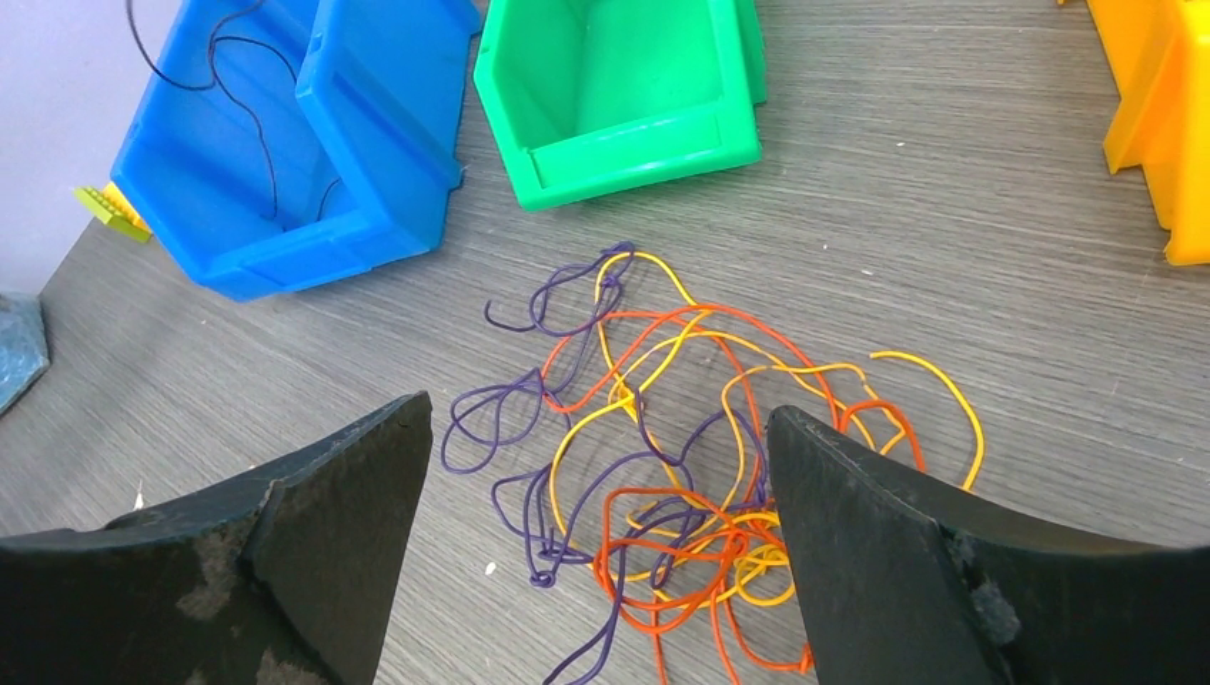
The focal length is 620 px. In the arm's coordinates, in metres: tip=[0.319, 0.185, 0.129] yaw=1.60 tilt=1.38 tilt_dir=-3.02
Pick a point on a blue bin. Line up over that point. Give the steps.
Blue bin: at (358, 122)
Where the gripper would land: (717, 508)
Error right in the picture ≈ -0.145 m
Error up in the picture ≈ 0.184 m
Picture right, in the arm's axes = (cos(yaw), sin(yaw)) = (cos(1.60), sin(1.60)) = (-0.029, 1.000)
Picture up, in the arm's axes = (-sin(yaw), cos(yaw)) = (-1.000, -0.029)
Move = error right · picture right + error up · picture up = -0.145 · (-0.029, 1.000) + 0.184 · (-1.000, -0.029) = (-0.180, -0.150) m
Target = tip + move = (0.319, 0.185) + (-0.180, -0.150) = (0.139, 0.035) m
Distance to move = √((-0.180)² + (-0.150)²) = 0.234 m
Lined up before the move (within 0.02 m)? 0.234 ≥ 0.02, so no
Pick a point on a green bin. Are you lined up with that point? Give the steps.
Green bin: at (619, 82)
Where the gripper would land: (717, 508)
Error right in the picture ≈ -0.036 m
Error up in the picture ≈ 0.243 m
Picture right, in the arm's axes = (cos(yaw), sin(yaw)) = (cos(1.60), sin(1.60)) = (-0.029, 1.000)
Picture up, in the arm's axes = (-sin(yaw), cos(yaw)) = (-1.000, -0.029)
Move = error right · picture right + error up · picture up = -0.036 · (-0.029, 1.000) + 0.243 · (-1.000, -0.029) = (-0.242, -0.043) m
Target = tip + move = (0.319, 0.185) + (-0.242, -0.043) = (0.077, 0.142) m
Distance to move = √((-0.242)² + (-0.043)²) = 0.246 m
Lined up (within 0.02 m)? 0.246 ≥ 0.02, so no
